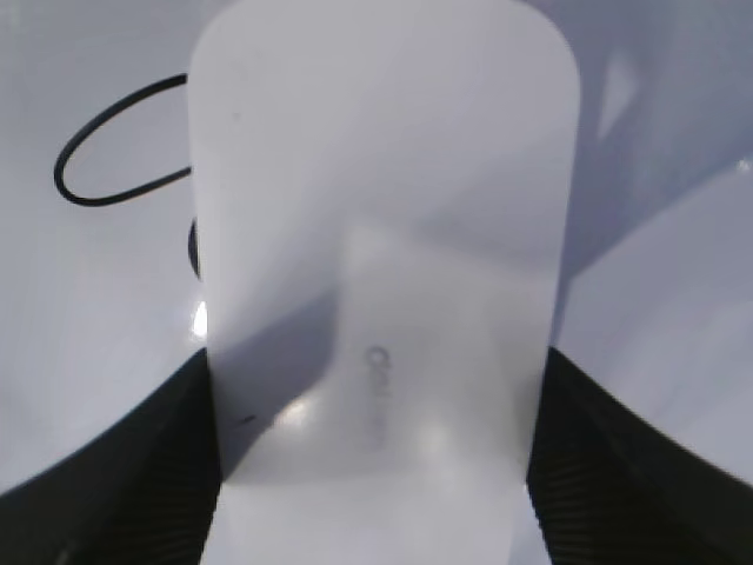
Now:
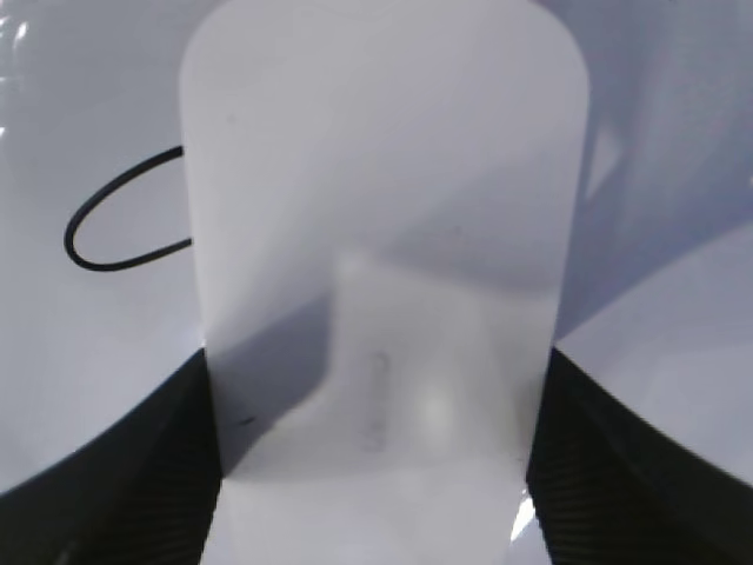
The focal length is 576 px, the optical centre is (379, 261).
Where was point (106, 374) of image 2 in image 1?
[97, 313]
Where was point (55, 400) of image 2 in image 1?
[46, 340]
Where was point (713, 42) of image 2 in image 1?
out of view
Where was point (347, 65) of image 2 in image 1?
out of view
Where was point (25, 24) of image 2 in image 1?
out of view
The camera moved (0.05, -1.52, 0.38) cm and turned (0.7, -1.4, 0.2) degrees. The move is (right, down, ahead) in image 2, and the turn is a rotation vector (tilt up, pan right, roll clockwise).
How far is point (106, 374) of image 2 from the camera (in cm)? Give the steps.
Same point in image 1: (97, 313)
Lens distortion: small
With the camera's turn undone = (97, 313) rotated by (-0.7, 1.4, -0.2) degrees = (114, 320)
Disparity in y = 320 - 374 = -54 px
Pixels from centre = 320 - 261 = 59 px
Depth = (focal length * move down - pixels from centre * move ahead) / disparity = (576 * (-1.52) - 59 * 0.38) / (-54) = (-875.52 - 22.42) / (-54) = -897.94 / (-54) = 16.6 cm
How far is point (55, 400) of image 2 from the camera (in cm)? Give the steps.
Same point in image 1: (46, 340)
Lens distortion: small
With the camera's turn undone = (46, 340) rotated by (-0.7, 1.4, -0.2) degrees = (64, 347)
Disparity in y = 347 - 400 = -53 px
Pixels from centre = 347 - 261 = 86 px
Depth = (focal length * move down - pixels from centre * move ahead) / disparity = (576 * (-1.52) - 86 * 0.38) / (-53) = (-875.52 - 32.68) / (-53) = -908.2 / (-53) = 17.1 cm
